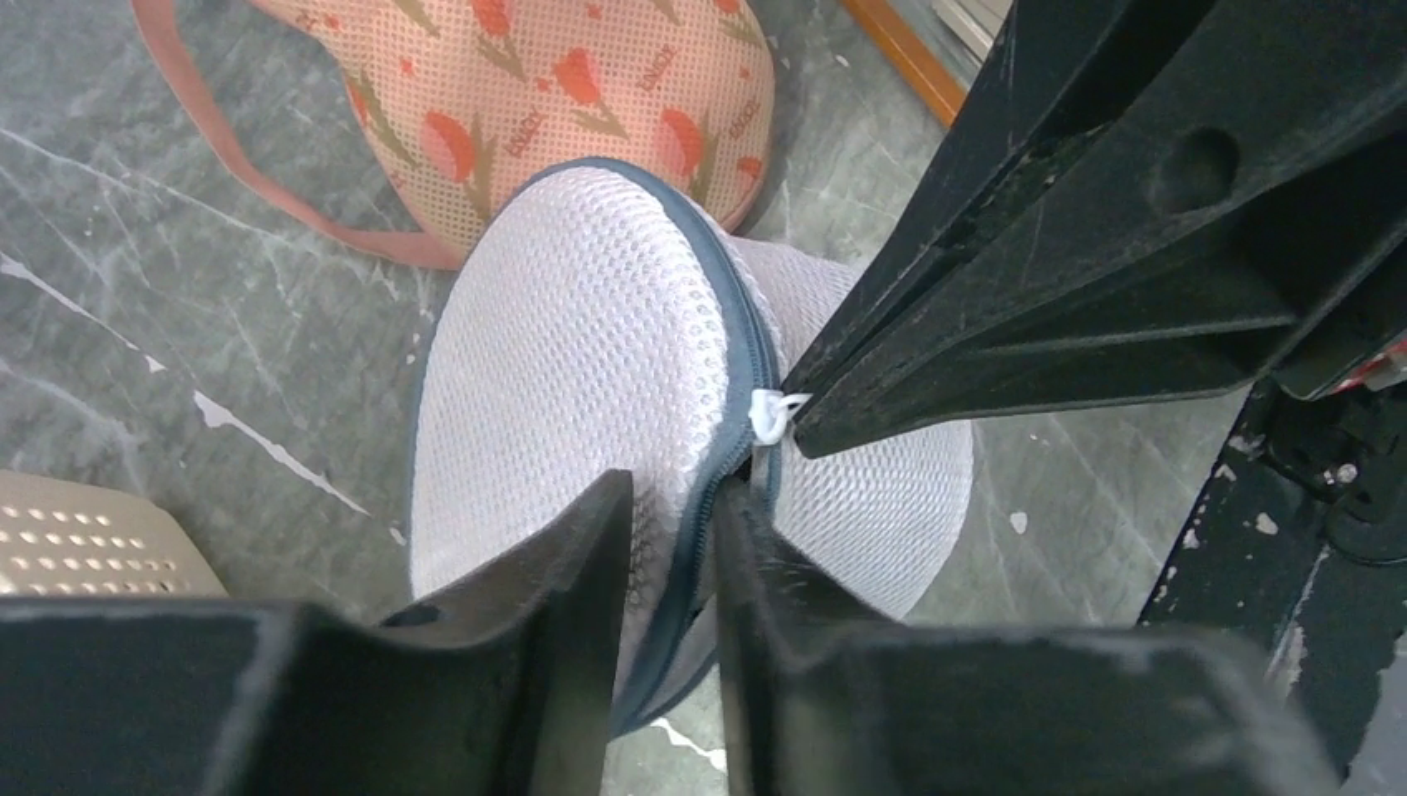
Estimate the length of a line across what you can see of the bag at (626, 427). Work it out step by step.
Actual span: about 16.7 cm
Opposite edges: (446, 306), (901, 613)
Apparent span = sqrt((901 - 446)^2 + (613 - 306)^2) = 549 px
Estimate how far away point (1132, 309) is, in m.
0.109
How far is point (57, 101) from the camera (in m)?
0.356
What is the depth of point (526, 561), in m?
0.094
